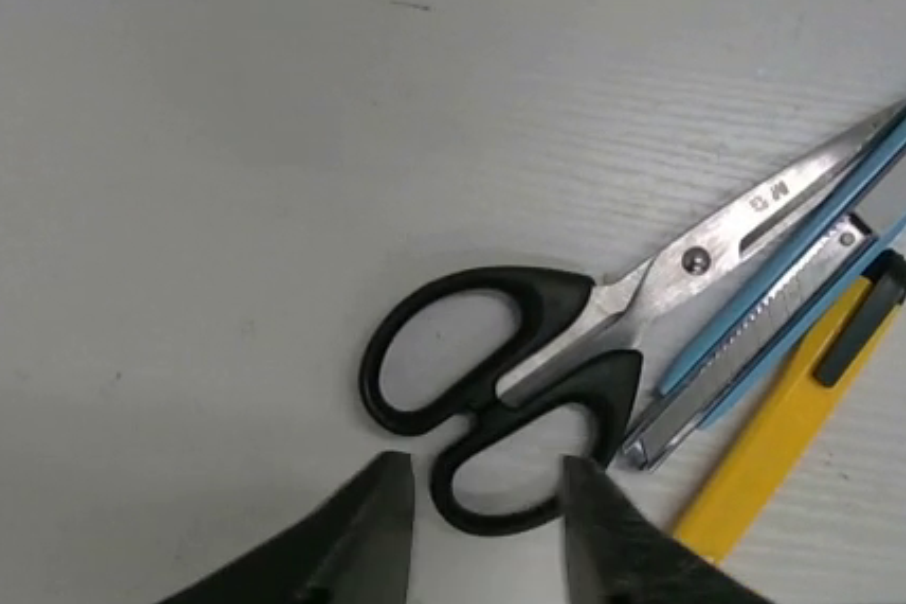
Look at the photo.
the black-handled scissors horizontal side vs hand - Right.
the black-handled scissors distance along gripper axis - 5.2 cm.
